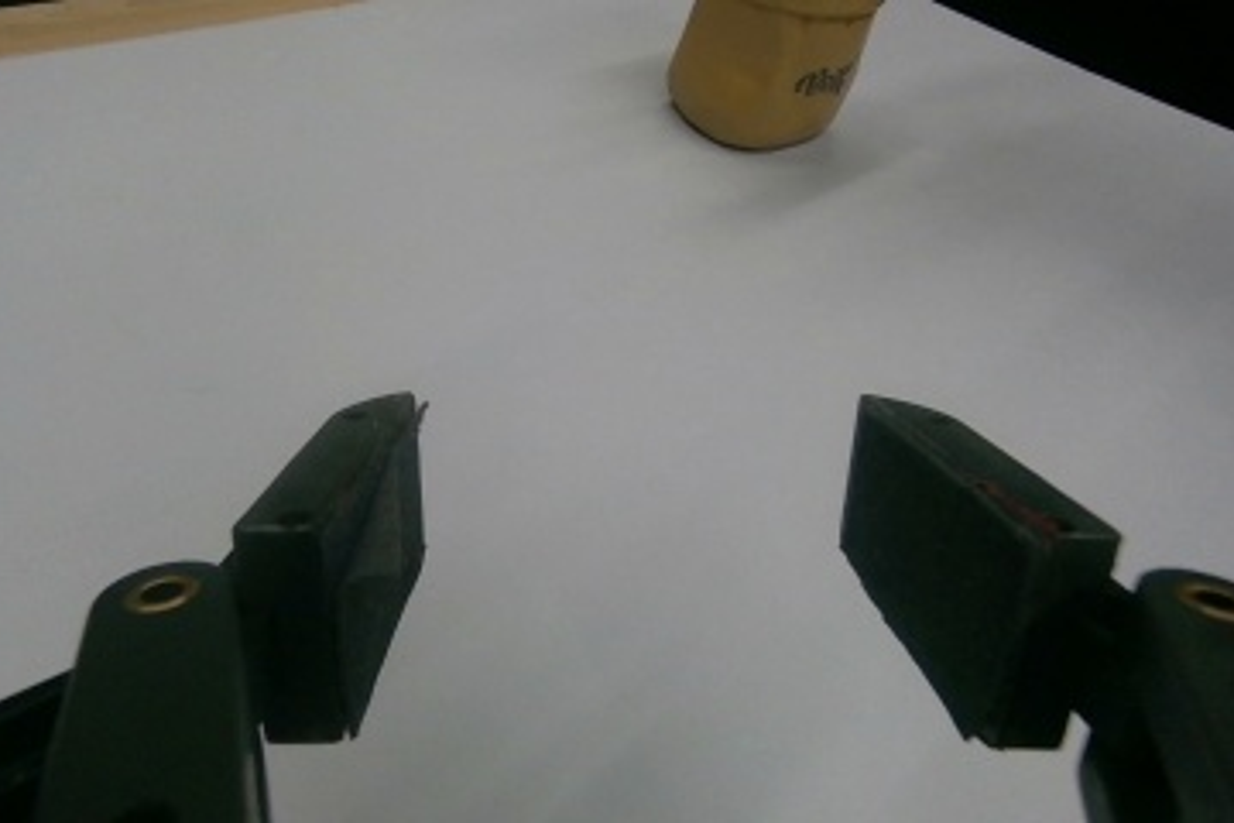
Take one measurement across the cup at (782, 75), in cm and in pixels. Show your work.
True size ~ 8.2 cm
Edges: (670, 75), (855, 75)
Size in the image = 855 - 670 = 185 px
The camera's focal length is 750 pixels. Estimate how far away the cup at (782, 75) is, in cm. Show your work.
Depth = focal length * true size / size in the image = 750 * 8.2 / 185 = 33.2 cm
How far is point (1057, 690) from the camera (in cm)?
7.1
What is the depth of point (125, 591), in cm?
6.7
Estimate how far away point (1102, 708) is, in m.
0.066
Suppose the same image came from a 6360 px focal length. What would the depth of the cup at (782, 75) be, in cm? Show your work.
Depth = focal length * true size / size in the image = 6360 * 8.2 / 185 = 281.9 cm
